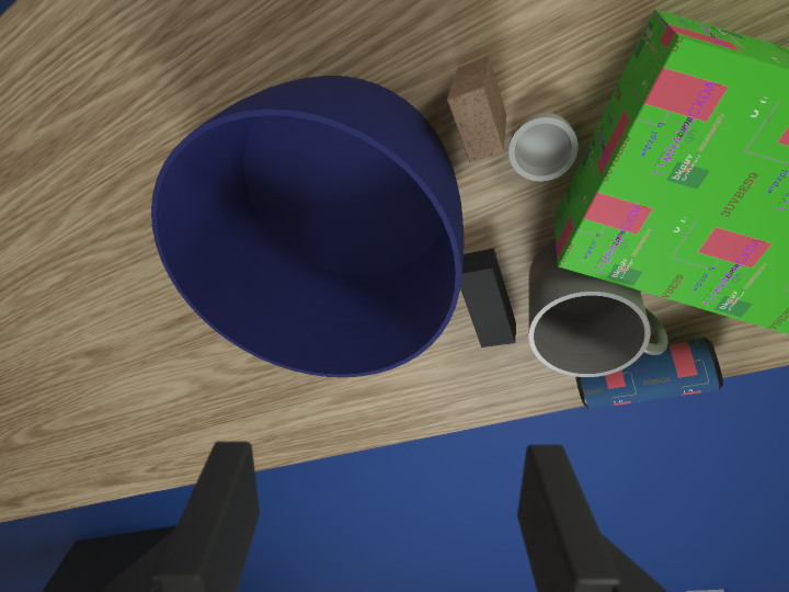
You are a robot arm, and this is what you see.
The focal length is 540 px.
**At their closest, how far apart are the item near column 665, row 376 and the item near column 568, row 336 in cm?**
4.2 centimeters

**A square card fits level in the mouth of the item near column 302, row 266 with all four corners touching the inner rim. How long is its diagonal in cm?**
24.0 centimeters

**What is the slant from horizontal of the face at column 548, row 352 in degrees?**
90°

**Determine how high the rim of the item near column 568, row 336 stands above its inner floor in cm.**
8.7 centimeters

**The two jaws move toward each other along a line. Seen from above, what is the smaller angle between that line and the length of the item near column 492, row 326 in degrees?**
69°

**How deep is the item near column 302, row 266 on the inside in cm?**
13.1 centimeters

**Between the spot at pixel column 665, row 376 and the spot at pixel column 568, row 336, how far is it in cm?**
10.5 centimeters

